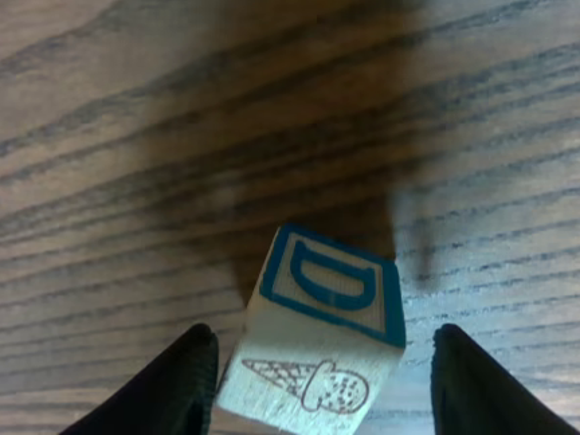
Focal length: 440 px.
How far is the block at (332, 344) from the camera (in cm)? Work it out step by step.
Real span ≈ 2.8 cm
Endpoints: (246, 312), (393, 367)
Apparent span = √((393 − 246)² + (367 − 312)²) = 157 px
Depth = focal length × real span ÷ apparent span = 440 × 2.8 ÷ 157 = 7.8 cm
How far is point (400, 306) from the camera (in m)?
0.089
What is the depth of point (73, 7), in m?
0.089
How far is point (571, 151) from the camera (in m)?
0.090
